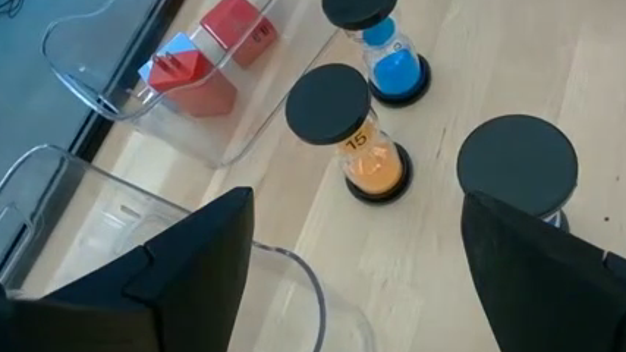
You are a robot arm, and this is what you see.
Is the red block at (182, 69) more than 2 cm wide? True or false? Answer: True
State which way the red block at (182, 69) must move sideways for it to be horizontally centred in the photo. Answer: right
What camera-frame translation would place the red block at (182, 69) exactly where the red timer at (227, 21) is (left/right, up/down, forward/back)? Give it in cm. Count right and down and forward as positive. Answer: (+2.7, -4.9, +4.7)
